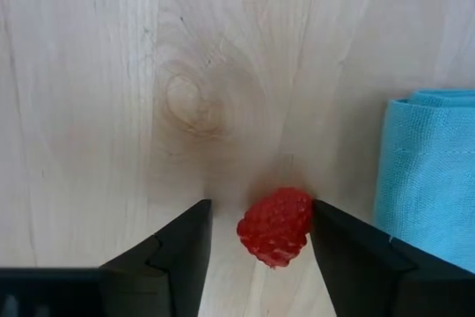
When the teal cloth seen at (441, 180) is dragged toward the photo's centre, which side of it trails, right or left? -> Right
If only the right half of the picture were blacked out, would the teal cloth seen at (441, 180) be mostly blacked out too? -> Yes
